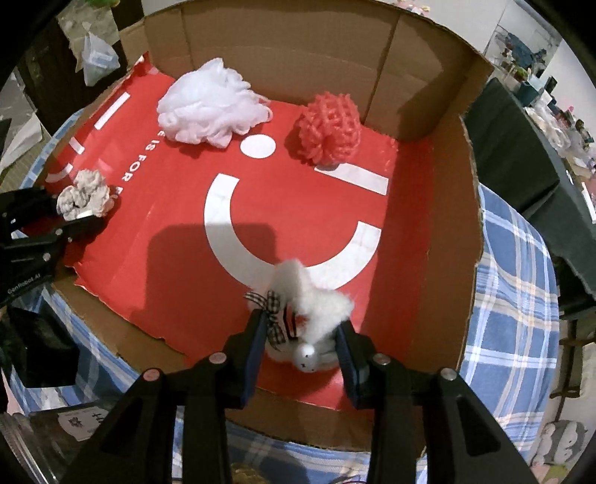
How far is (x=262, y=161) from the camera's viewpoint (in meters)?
0.180

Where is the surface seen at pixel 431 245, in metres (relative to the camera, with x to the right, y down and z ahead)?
(0.087, -0.008, 0.132)

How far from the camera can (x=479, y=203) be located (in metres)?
0.090

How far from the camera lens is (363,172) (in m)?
0.186

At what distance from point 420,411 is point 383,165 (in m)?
0.194

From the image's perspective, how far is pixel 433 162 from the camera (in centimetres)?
15.7

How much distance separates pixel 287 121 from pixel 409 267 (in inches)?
6.87

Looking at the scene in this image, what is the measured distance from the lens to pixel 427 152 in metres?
0.169

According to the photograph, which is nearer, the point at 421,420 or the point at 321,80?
the point at 421,420

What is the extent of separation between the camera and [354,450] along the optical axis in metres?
0.081

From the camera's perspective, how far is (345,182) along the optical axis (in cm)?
18.0

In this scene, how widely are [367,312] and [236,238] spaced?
0.339ft

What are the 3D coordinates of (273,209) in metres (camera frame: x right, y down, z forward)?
(-0.019, -0.037, 0.166)

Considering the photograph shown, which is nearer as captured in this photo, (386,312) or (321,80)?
(386,312)

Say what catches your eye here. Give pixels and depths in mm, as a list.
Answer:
- white fluffy toy (313, 302): 104 mm

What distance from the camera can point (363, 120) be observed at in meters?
0.197

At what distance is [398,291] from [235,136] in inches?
7.47

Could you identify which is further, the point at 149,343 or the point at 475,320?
the point at 475,320
